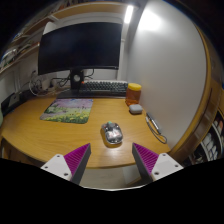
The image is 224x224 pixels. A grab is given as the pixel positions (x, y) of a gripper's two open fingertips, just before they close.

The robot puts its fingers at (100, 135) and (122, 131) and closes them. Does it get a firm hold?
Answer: Yes

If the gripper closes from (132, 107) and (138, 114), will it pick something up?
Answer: Yes

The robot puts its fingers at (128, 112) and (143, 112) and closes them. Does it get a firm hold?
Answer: No

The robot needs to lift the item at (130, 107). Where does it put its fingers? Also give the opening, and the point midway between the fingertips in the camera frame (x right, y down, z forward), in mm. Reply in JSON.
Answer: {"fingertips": [[127, 107], [133, 115]], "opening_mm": 65, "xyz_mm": [89, -2, 425]}

